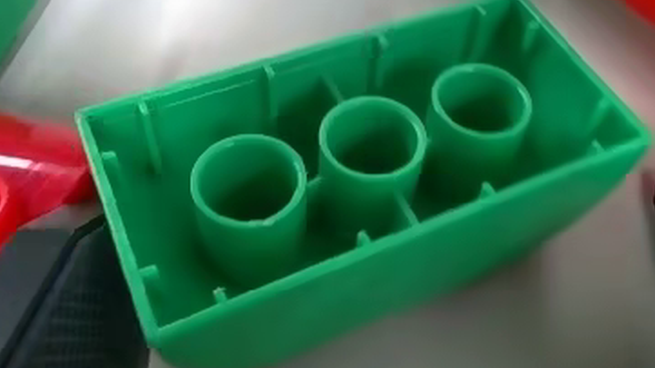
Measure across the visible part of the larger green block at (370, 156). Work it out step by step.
True size ≈ 3.3 cm
Endpoints: (338, 40), (412, 306)
Apparent size = √((412 − 338)² + (306 − 40)²) = 276 px
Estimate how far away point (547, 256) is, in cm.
10.1
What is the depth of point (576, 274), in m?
0.100
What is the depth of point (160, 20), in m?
0.120
